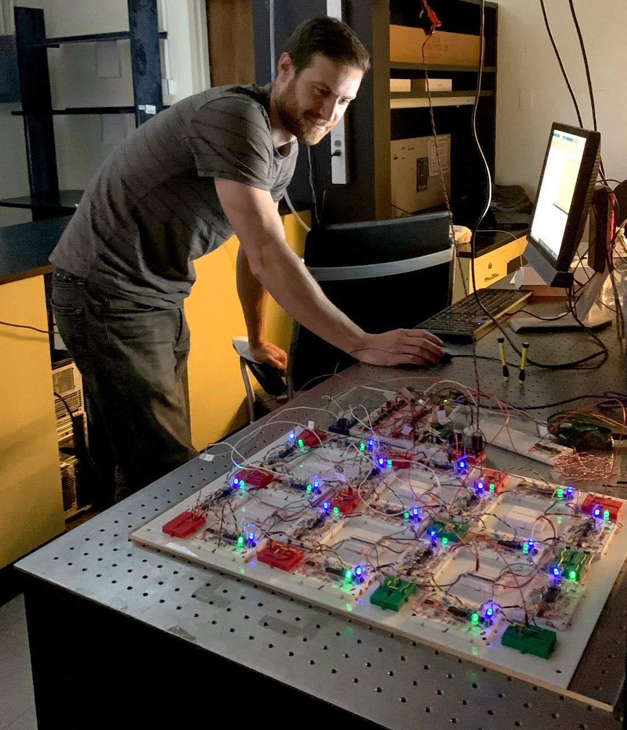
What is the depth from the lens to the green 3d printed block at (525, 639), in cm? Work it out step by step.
Edge pixels: (503, 633), (554, 645)
Actual size parallel to the image plane ≈ 5.2 cm
Size in pixels = √((554 − 503)² + (645 − 633)²) = 52 px
Focal length ≈ 740 px
Depth = focal length × actual size / size in pixels = 740 × 5.2 / 52 = 74.0 cm
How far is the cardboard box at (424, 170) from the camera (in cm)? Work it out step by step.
Edge pixels: (419, 137), (419, 211)
Actual size parallel to the image plane ≈ 35.4 cm
Size in pixels = 211 − 137 = 74 px
Depth = focal length × actual size / size in pixels = 740 × 35.4 / 74 = 354.0 cm
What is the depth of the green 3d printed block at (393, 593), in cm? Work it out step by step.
Edge pixels: (406, 580), (382, 609)
Actual size parallel to the image plane ≈ 4.1 cm
Size in pixels = √((406 − 382)² + (609 − 580)²) = 38 px
Depth = focal length × actual size / size in pixels = 740 × 4.1 / 38 = 79.8 cm
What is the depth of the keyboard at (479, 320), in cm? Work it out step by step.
Edge pixels: (416, 327), (530, 292)
Actual size parallel to the image plane ≈ 31.4 cm
Size in pixels = √((530 − 416)² + (327 − 292)²) = 119 px
Depth = focal length × actual size / size in pixels = 740 × 31.4 / 119 = 195.3 cm
